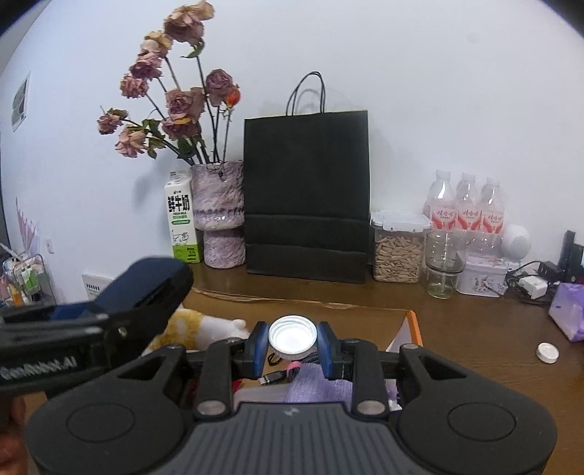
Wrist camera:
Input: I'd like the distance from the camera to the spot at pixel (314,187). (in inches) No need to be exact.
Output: About 20 in
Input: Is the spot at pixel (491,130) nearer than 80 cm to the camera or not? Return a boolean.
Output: True
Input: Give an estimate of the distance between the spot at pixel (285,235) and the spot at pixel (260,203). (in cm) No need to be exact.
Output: About 8 cm
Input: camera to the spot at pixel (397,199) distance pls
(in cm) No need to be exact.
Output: About 56 cm
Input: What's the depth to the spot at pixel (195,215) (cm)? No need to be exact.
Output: About 59 cm
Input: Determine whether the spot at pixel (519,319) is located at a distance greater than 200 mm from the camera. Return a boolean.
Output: True
